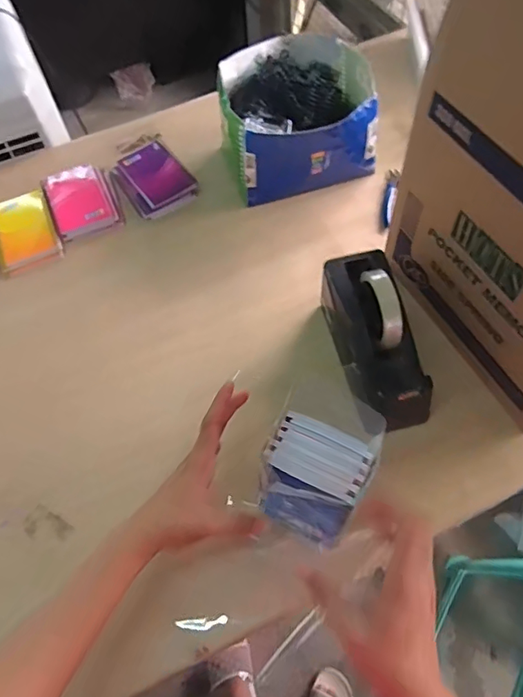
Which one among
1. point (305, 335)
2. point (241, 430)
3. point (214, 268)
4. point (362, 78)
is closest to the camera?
point (241, 430)

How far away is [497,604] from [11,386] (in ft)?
4.23

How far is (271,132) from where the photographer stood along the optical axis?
70.7 centimetres

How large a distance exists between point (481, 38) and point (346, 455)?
38.1 cm

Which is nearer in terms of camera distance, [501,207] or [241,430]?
[501,207]

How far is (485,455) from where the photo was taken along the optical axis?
0.58 meters

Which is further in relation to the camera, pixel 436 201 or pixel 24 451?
pixel 24 451

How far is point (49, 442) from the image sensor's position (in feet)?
2.08

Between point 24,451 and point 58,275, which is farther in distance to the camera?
point 58,275

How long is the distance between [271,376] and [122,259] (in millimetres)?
304

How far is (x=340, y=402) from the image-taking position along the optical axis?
63.2cm

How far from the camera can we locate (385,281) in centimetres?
57.8

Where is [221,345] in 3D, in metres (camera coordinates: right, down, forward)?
(-0.055, -0.004, 0.680)

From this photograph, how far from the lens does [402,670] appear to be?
1.085 feet

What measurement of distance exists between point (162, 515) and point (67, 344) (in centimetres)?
35.2

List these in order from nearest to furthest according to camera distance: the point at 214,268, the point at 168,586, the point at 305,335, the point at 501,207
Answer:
the point at 501,207 → the point at 168,586 → the point at 305,335 → the point at 214,268

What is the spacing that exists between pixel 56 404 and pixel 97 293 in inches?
7.03

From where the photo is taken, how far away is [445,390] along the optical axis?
62.2 cm

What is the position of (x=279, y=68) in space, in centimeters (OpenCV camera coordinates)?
(2.8, -43.4, 78.0)

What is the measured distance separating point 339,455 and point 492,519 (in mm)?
1200

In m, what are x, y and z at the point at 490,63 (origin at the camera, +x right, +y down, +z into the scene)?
(0.198, -0.246, 0.436)

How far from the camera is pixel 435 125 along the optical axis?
513mm

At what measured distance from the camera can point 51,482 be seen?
24.21 inches
